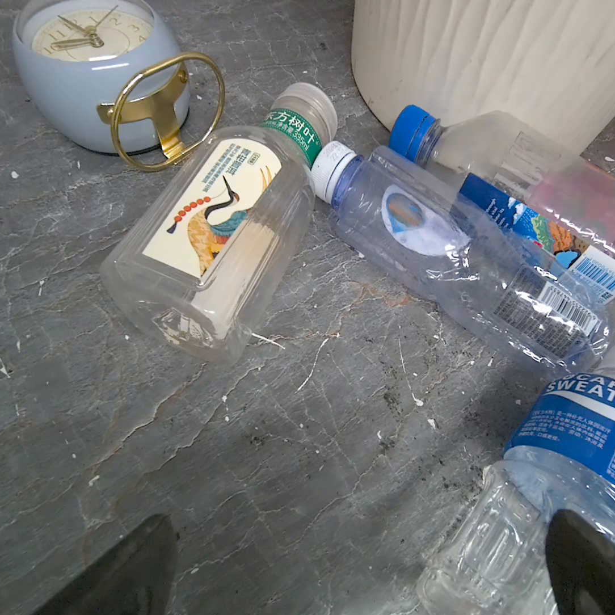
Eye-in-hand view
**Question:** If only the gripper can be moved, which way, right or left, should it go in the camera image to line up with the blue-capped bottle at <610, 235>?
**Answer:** right

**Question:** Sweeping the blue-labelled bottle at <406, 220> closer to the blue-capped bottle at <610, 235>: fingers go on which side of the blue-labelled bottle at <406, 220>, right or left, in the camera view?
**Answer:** left

